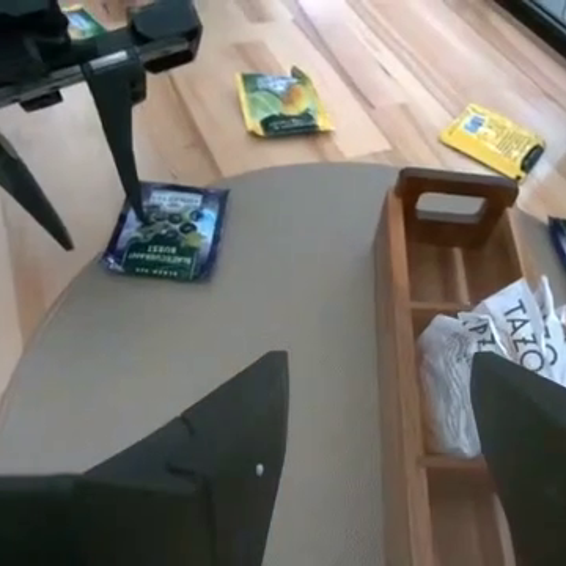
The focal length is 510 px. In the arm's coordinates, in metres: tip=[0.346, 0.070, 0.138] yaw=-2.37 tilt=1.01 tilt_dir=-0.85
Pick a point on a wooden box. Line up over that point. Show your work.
Wooden box: pixel (445, 252)
Where the gripper would land: (331, 529)
Offset right in the image: about 0.071 m
Offset up in the image: about 0.164 m
Image right, in the arm's axes = (cos(yaw), sin(yaw)) = (cos(-2.37), sin(-2.37)) = (-0.717, -0.697)
Image up, in the arm's axes = (-sin(yaw), cos(yaw)) = (0.697, -0.717)
Move = offset right * image right + offset up * image up = 0.071 * (-0.717, -0.697) + 0.164 * (0.697, -0.717) = (0.063, -0.167) m
Goal = tip + move = (0.346, 0.070) + (0.063, -0.167) = (0.409, -0.097) m
Distance to move = sqrt(0.063^2 + (-0.167)^2) = 0.178 m
Lined up before the move (within 0.02 m)? 0.178 >= 0.02, so no
